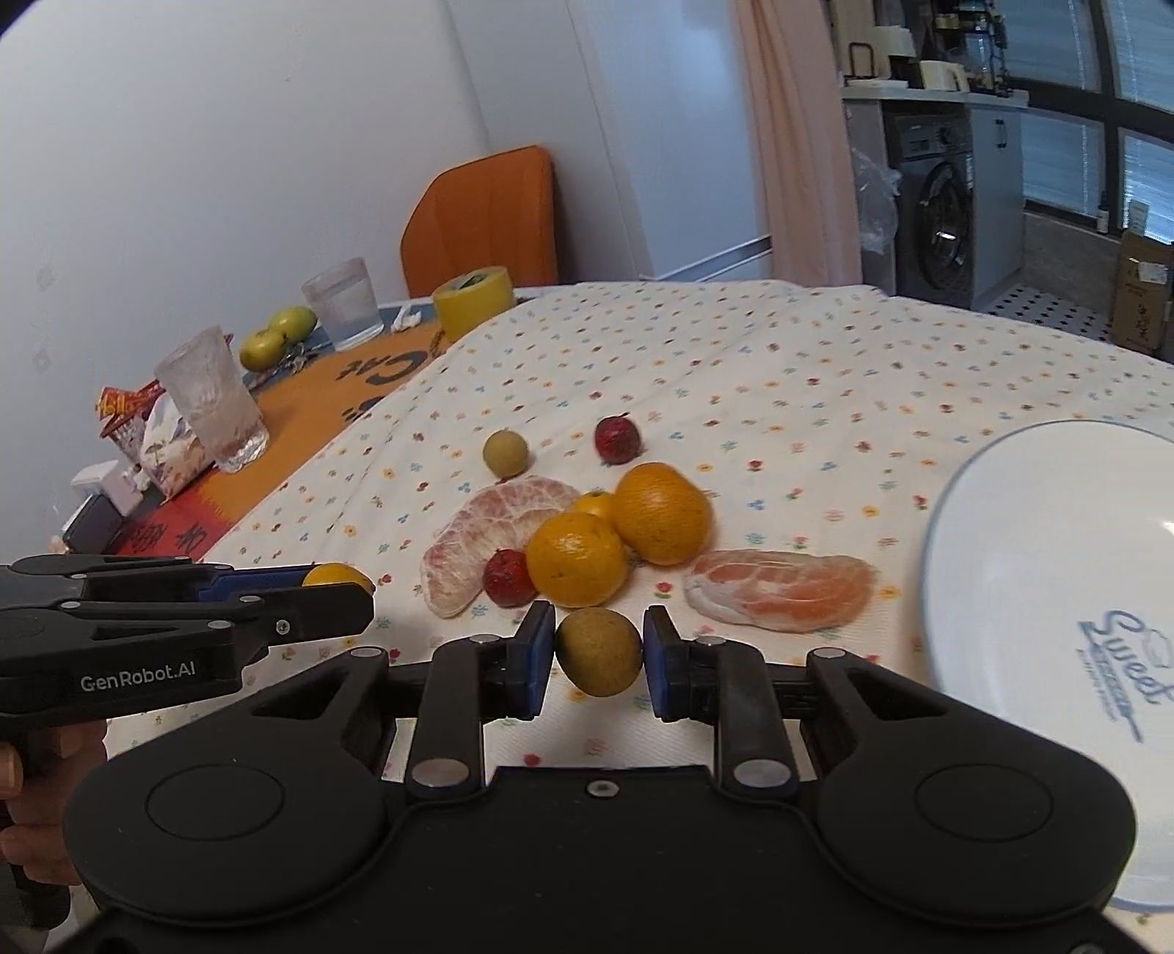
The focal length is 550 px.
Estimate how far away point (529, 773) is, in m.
0.057
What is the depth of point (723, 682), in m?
0.083
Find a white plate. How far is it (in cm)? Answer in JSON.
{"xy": [1049, 544], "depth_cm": 16.6}
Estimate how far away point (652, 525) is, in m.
0.212
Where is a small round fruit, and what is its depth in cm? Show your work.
Pixel: (596, 643)
Endpoints: (598, 607), (598, 696)
Size in pixels = 696 − 607 = 89 px
True size ≈ 2.2 cm
Distance = focal length × true size ÷ size in pixels = 550 × 2.2 ÷ 89 = 13.6 cm
